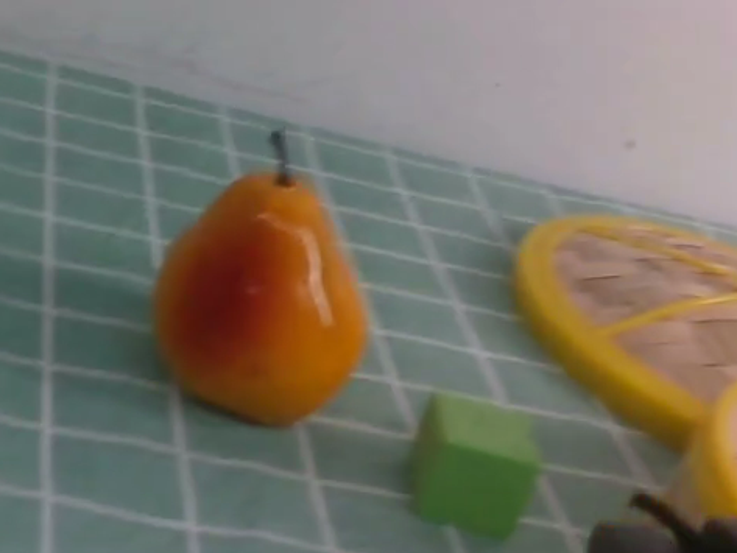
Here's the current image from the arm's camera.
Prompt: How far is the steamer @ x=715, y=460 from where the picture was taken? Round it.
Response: Roughly 49 cm.

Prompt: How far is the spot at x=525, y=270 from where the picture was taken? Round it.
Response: Roughly 70 cm.

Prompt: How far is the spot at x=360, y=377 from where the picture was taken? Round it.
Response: Roughly 58 cm.

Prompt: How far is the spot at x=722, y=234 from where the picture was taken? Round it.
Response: Roughly 88 cm.

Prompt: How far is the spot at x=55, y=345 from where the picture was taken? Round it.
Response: Roughly 52 cm.

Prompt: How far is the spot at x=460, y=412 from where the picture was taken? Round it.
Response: Roughly 52 cm.

